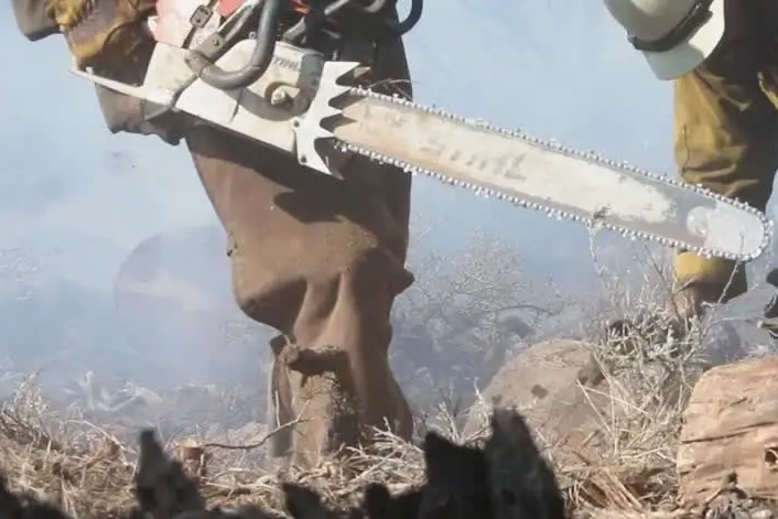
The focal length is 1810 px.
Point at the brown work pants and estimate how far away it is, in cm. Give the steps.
Position in the image: (316, 267)
Opposite edges: (350, 441), (359, 60)
Span in pixels = √((359 - 350)² + (441 - 60)²) = 381 px
Actual span ≈ 50.0 cm
Distance from the camera = focal length · actual span / span in pixels = 1810 · 50.0 / 381 = 237.5 cm
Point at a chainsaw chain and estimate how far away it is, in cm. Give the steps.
Position in the image: (547, 209)
Opposite edges: (347, 90), (766, 242)
Span in pixels = √((766 - 347)² + (242 - 90)²) = 446 px
Actual span ≈ 56.2 cm
Distance from the camera = focal length · actual span / span in pixels = 1810 · 56.2 / 446 = 228.1 cm
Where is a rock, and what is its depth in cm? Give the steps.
Position in the image: (553, 398)
Opposite edges: (497, 372), (604, 422)
Span in pixels = √((604 - 497)² + (422 - 372)²) = 118 px
Actual span ≈ 16.3 cm
Distance from the camera = focal length · actual span / span in pixels = 1810 · 16.3 / 118 = 250.0 cm
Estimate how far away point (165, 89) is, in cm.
235.6
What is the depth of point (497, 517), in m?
1.293
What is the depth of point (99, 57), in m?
2.401
